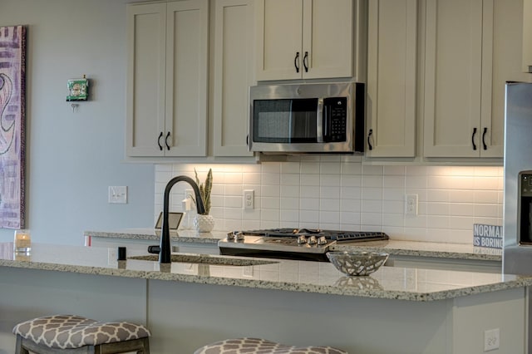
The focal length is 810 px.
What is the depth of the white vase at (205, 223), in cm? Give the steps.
Edges: (194, 223), (214, 223)
Actual size ≈ 12.9 cm
Apparent size = 214 - 194 = 20 px
Distance = focal length × actual size / apparent size = 810 × 12.9 / 20 = 522.5 cm
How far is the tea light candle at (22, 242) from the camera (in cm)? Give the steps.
Edges: (22, 229), (22, 252)
Actual size ≈ 10.4 cm
Apparent size = 252 - 229 = 23 px
Distance = focal length × actual size / apparent size = 810 × 10.4 / 23 = 366.3 cm
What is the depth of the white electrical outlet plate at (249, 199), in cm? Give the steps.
Edges: (249, 189), (248, 209)
Actual size ≈ 13.1 cm
Apparent size = √((249 - 248)² + (209 - 189)²) = 20 px
Distance = focal length × actual size / apparent size = 810 × 13.1 / 20 = 530.5 cm
